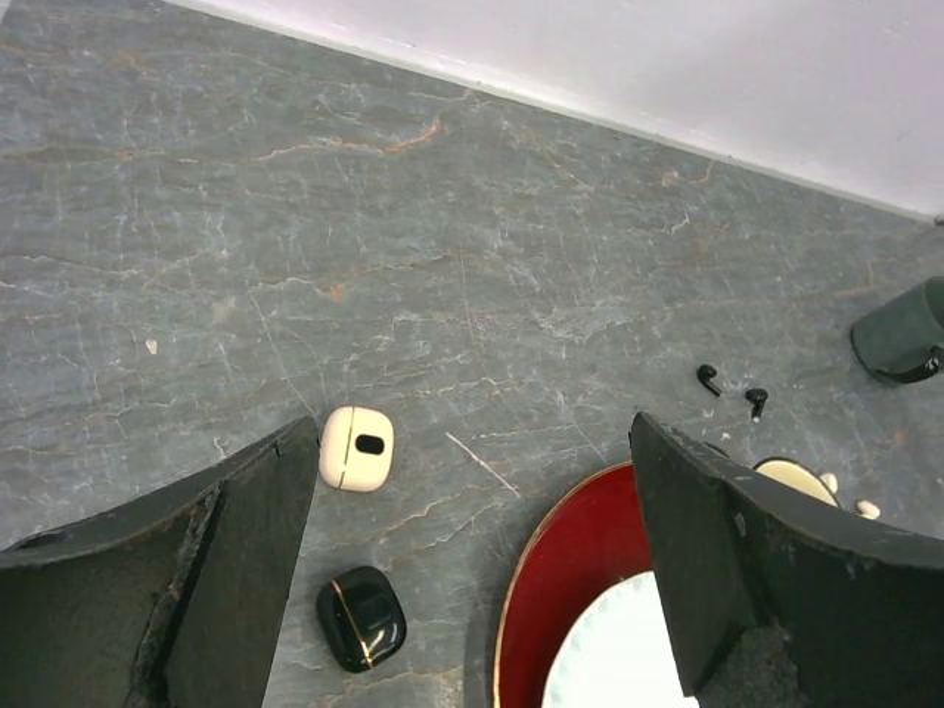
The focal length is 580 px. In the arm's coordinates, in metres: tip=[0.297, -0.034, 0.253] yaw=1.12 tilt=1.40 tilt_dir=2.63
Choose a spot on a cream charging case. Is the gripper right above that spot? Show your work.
Cream charging case: pixel (356, 460)
Spot straight below the gripper: (349, 567)
Gap right in the image ≈ -0.004 m
Gap up in the image ≈ 0.061 m
Image right, in the arm's axes = (cos(yaw), sin(yaw)) = (cos(1.12), sin(1.12)) = (0.436, 0.900)
Image up, in the arm's axes = (-sin(yaw), cos(yaw)) = (-0.900, 0.436)
Move = gap right × image right + gap up × image up = -0.004 × (0.436, 0.900) + 0.061 × (-0.900, 0.436) = (-0.057, 0.023) m
Target = tip + move = (0.297, -0.034) + (-0.057, 0.023) = (0.240, -0.011) m
Distance to move = √((-0.057)² + 0.023²) = 0.061 m
Lined up (within 0.02 m)? 0.061 ≥ 0.02, so no
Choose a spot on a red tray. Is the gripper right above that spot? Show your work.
Red tray: pixel (587, 545)
Spot straight below the gripper: (349, 567)
Gap right in the image ≈ 0.165 m
Gap up in the image ≈ 0.026 m
Image right, in the arm's axes = (cos(yaw), sin(yaw)) = (cos(1.12), sin(1.12)) = (0.436, 0.900)
Image up, in the arm's axes = (-sin(yaw), cos(yaw)) = (-0.900, 0.436)
Move = gap right × image right + gap up × image up = 0.165 × (0.436, 0.900) + 0.026 × (-0.900, 0.436) = (0.049, 0.160) m
Target = tip + move = (0.297, -0.034) + (0.049, 0.160) = (0.346, 0.126) m
Distance to move = √(0.049² + 0.160²) = 0.167 m
Lined up (within 0.02 m)? 0.167 ≥ 0.02, so no
